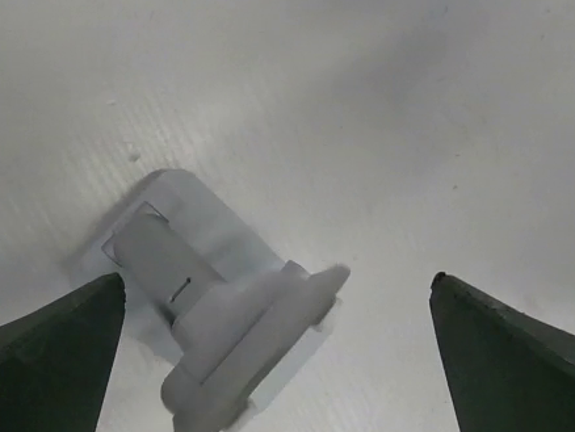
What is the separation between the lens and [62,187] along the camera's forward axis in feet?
0.652

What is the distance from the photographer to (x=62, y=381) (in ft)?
0.356

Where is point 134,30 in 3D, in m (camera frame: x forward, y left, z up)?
(0.207, 0.061, 0.074)

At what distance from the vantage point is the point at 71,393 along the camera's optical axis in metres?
0.113

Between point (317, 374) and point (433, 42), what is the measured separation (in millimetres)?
184

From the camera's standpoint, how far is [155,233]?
0.204 m

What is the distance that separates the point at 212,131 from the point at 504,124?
0.180 meters

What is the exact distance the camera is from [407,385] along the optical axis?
285 mm

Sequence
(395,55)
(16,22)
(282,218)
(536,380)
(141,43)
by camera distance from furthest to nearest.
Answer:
(395,55)
(282,218)
(141,43)
(16,22)
(536,380)

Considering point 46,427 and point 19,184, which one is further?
point 19,184

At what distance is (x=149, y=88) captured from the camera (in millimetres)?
211

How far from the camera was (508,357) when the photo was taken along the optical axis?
3.93 inches

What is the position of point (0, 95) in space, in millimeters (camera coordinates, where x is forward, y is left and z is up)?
(187, 105, 44)

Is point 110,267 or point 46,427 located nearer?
point 46,427

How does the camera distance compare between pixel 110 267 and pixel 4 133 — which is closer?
pixel 4 133

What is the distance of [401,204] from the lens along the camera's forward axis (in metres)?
0.273

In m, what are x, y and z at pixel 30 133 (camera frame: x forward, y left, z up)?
(0.192, 0.097, 0.031)

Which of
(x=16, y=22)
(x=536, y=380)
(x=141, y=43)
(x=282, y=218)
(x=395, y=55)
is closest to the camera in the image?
(x=536, y=380)

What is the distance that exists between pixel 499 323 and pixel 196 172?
0.150 metres

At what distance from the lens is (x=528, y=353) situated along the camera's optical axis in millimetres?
91

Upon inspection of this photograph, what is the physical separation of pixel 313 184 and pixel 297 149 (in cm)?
1.9

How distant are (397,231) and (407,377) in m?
0.083

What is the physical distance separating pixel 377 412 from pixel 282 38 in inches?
7.81
